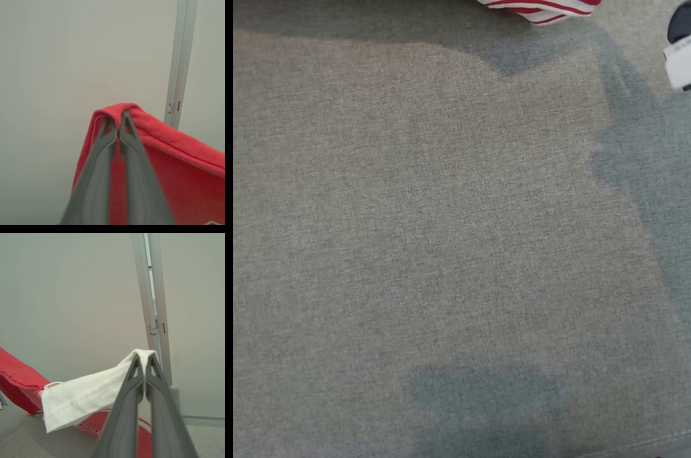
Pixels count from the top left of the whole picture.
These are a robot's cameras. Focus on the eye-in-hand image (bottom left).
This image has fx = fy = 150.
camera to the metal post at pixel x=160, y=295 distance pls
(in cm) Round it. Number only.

41

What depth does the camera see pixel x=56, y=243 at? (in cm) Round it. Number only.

47

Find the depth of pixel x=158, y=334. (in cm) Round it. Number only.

44

